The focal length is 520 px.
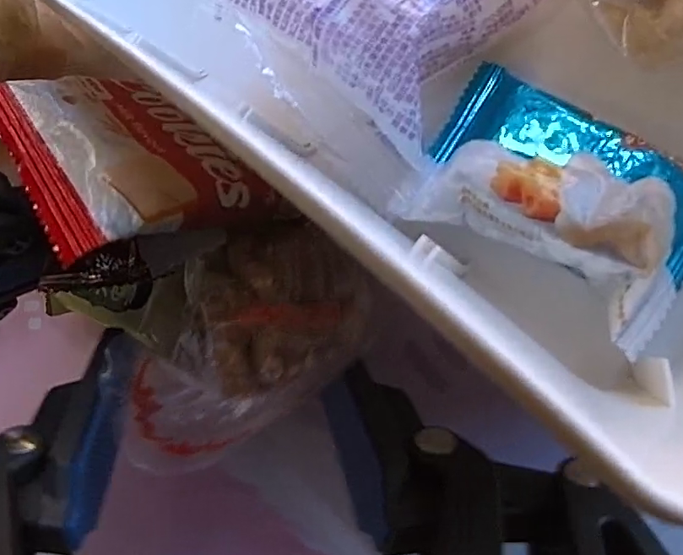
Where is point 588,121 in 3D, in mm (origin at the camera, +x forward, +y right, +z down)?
(105, 58, -33)

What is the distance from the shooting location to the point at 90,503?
0.07 meters

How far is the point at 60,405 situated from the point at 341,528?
8.5 centimetres

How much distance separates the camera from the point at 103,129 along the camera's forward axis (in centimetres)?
11.6

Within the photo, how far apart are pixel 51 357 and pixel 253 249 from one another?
11.6cm

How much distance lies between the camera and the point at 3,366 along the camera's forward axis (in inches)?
7.81

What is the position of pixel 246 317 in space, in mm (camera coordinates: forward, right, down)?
(125, -23, 10)

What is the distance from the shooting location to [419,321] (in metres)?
0.14

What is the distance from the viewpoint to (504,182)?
106 millimetres

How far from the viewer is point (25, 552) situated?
0.05 m

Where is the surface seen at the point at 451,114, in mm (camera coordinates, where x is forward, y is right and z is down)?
(125, 29, -40)

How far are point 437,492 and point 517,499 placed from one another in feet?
0.05

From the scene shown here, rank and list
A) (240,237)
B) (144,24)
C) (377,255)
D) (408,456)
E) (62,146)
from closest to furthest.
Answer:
(377,255) → (408,456) → (62,146) → (240,237) → (144,24)

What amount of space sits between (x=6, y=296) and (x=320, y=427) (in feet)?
0.31

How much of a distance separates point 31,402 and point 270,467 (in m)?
0.12

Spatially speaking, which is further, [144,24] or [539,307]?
[144,24]

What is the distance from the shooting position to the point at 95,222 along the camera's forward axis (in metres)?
0.10

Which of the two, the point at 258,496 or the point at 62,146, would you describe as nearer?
the point at 62,146

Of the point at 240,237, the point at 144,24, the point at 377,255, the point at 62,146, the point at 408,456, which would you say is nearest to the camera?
the point at 377,255

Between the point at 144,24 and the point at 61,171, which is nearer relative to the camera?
the point at 61,171

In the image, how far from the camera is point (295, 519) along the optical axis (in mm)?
139

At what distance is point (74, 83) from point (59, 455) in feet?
0.34

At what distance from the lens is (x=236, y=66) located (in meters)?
0.17
